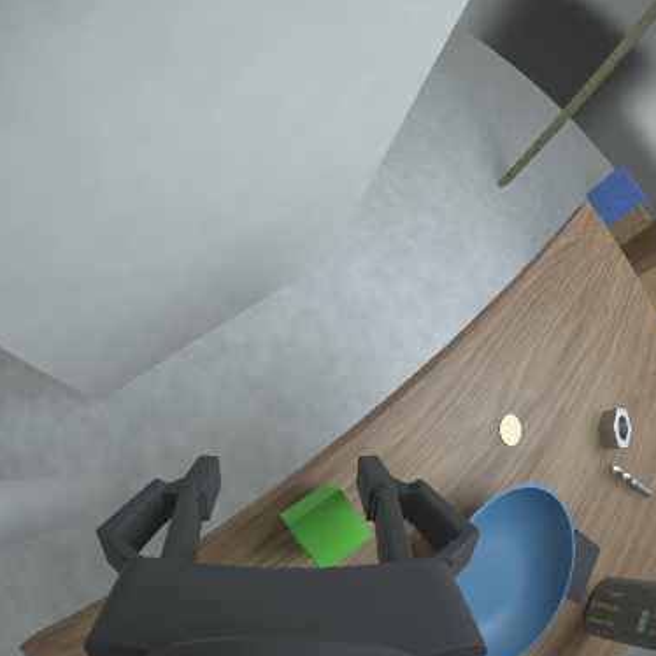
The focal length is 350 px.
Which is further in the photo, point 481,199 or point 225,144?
point 481,199

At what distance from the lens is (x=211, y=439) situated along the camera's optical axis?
87.9 cm

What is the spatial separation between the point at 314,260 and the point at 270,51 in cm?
76.9

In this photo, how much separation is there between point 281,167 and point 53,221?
364mm

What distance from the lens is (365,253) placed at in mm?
1240

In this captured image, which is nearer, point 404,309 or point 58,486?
point 58,486

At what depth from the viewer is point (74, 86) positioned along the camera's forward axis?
0.201 m

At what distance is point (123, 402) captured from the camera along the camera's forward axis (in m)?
0.840

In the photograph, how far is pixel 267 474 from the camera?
0.887 m

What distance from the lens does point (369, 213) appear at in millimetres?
1320

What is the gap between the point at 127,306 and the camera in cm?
56.7

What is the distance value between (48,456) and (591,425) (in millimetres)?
1151

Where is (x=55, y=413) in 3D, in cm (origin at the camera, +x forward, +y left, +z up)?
(76.4, 76.0, -23.3)

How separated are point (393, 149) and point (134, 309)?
55.63 inches

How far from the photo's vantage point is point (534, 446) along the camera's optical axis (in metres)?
0.246

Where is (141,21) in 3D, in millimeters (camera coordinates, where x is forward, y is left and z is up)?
(192, 147, 266)

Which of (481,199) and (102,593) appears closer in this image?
(102,593)
